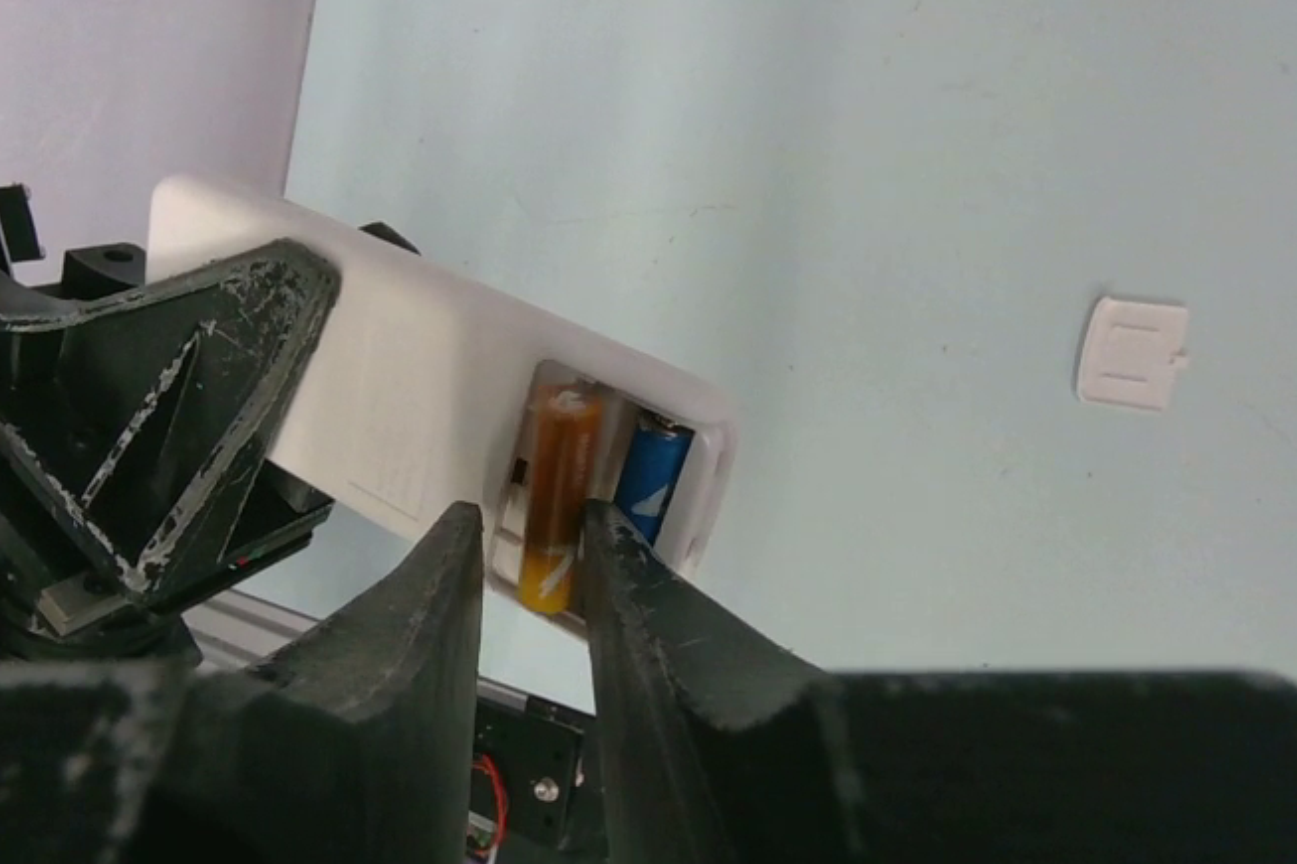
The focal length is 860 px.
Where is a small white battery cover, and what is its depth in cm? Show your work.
Pixel: (1133, 352)
Endpoints: (1125, 405), (1139, 301)
Size in pixels = sqrt((1139 - 1125)**2 + (405 - 301)**2) = 105 px
Real size ~ 4.8 cm
Depth = focal length * real size / size in pixels = 860 * 4.8 / 105 = 39.3 cm
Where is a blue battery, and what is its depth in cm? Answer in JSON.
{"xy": [654, 473], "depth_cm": 14.1}
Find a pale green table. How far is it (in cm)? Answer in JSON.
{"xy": [880, 183], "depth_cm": 45.4}
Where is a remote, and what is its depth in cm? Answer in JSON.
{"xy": [384, 372], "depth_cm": 16.0}
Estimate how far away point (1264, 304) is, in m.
0.363
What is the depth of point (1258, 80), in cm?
37.2
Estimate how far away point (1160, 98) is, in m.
0.390
